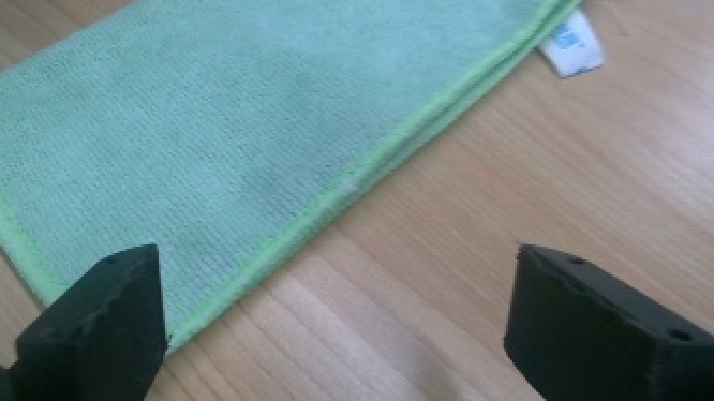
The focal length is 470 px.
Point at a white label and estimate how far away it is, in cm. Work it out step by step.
Pixel: (569, 41)
Edges: (557, 26), (592, 70)
Apparent size = √((592 - 557)² + (70 - 26)²) = 56 px
Physical size ≈ 2.3 cm
Distance = focal length × physical size / apparent size = 470 × 2.3 / 56 = 19.3 cm
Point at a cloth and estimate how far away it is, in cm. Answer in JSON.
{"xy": [217, 106], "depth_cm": 16.6}
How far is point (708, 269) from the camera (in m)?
0.141
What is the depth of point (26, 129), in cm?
16.4
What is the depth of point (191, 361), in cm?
12.8
